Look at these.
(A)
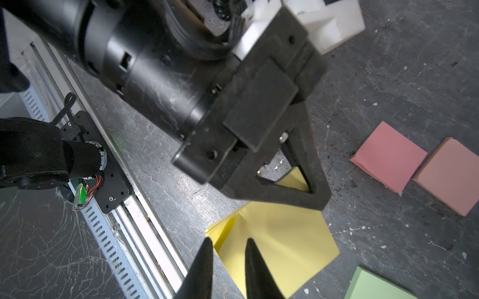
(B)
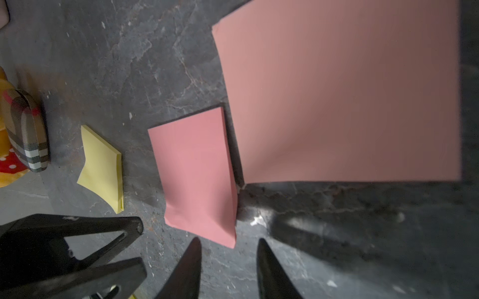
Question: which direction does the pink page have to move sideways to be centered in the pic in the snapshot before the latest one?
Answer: left

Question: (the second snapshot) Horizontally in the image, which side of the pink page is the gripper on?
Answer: left

